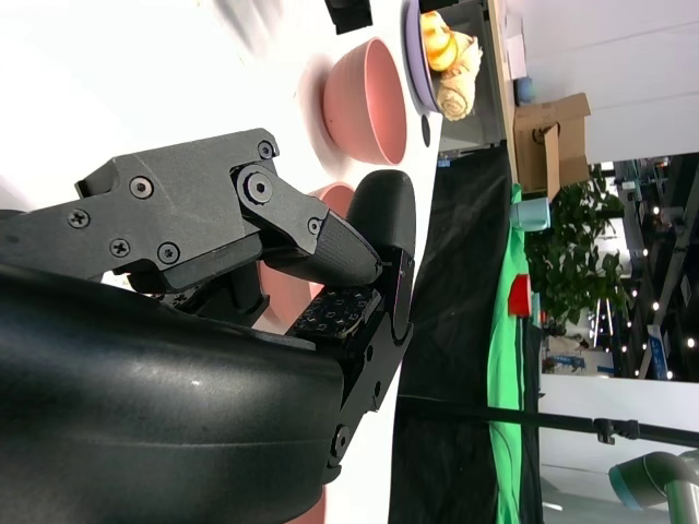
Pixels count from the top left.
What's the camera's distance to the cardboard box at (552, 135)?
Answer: roughly 1602 millimetres
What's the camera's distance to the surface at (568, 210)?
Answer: roughly 2907 millimetres
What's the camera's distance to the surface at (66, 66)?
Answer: roughly 189 millimetres
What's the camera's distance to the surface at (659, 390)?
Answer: roughly 1540 millimetres
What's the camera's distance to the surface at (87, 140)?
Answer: roughly 196 millimetres
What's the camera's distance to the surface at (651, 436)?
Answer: roughly 656 millimetres
